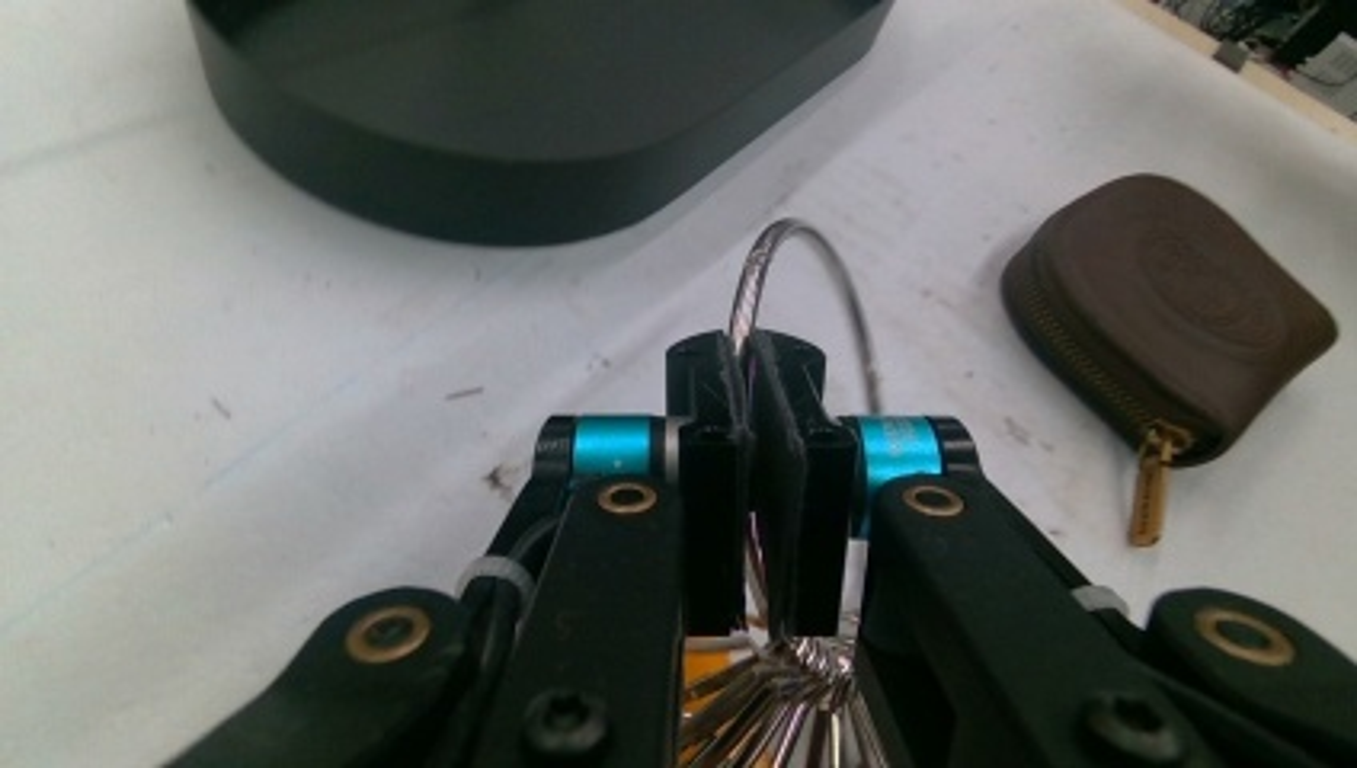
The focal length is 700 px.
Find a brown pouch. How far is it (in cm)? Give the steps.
Position in the image: (1160, 312)
Opposite edges: (1033, 238), (1237, 433)
Span in the image = sqrt((1237 - 1033)**2 + (433 - 238)**2) = 282 px
Actual span ~ 7.8 cm
Distance = focal length * actual span / span in the image = 700 * 7.8 / 282 = 19.4 cm
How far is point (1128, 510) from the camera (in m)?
0.197
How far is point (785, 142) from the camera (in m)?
0.248
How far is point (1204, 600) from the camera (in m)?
0.061
